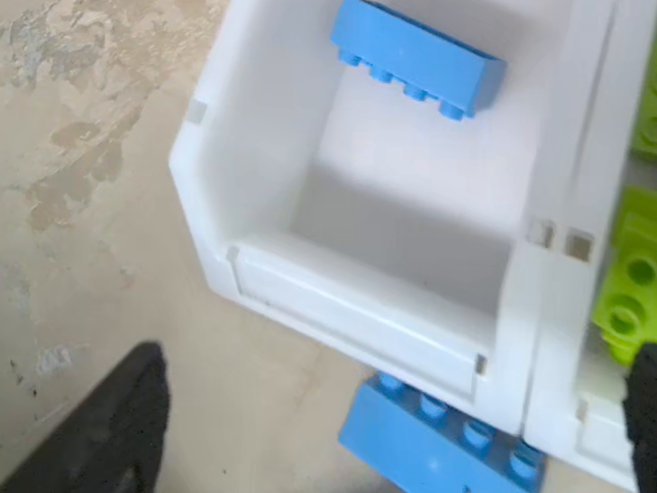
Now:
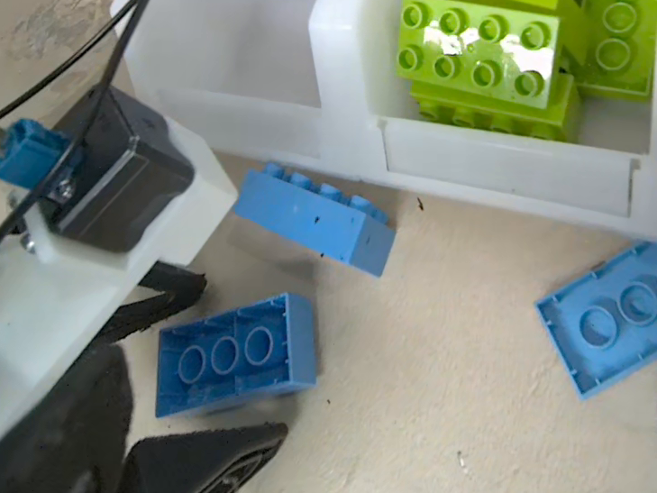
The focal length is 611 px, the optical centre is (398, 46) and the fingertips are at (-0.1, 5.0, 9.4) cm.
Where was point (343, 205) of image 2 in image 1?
[502, 476]
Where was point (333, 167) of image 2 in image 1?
[486, 420]
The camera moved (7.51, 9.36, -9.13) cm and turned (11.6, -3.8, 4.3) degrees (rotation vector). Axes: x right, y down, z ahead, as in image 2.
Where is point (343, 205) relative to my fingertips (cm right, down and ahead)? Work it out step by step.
Same point in image 1: (502, 476)
Lens distortion: small
Corrected for the turn = (502, 476) rotated by (-11.6, 3.8, -4.3) degrees = (613, 692)
Parallax in y = 692 - 205 = 487 px
Pixels from centre = 692 - 46 = 646 px
Depth = (focal length * move down - pixels from centre * move ahead) / parallax = (611 * 9.36 - 646 * (-9.13)) / 487 = (5718.96 - (-5897.98)) / 487 = 11616.94 / 487 = 23.9 cm
Right of the camera ~ -2.2 cm
Down from the camera ~ 5.8 cm
Offset = (right, down, depth) - fingertips = (-2.2, 5.8, 23.9) - (-0.1, 5.0, 9.4) = (-2.1, 0.8, 14.5) cm
If I closed now, would that point be between the fingertips? no
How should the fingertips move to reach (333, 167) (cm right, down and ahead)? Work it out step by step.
Same point in image 1: (486, 420)
Lens distortion: small
Corrected for the turn = (486, 420) rotated by (-11.6, 3.8, -4.3) degrees = (585, 613)
Parallax in y = 613 - 167 = 446 px
Pixels from centre = 613 - 46 = 567 px
Depth = (focal length * move down - pixels from centre * move ahead) / parallax = (611 * 9.36 - 567 * (-9.13)) / 446 = (5718.96 - (-5176.71)) / 446 = 10895.67 / 446 = 24.4 cm
Right of the camera ~ -2.6 cm
Down from the camera ~ 4.5 cm
Offset = (right, down, depth) - fingertips = (-2.6, 4.5, 24.4) - (-0.1, 5.0, 9.4) = (-2.5, -0.5, 15.0) cm
If I closed now, would that point be between the fingertips? no
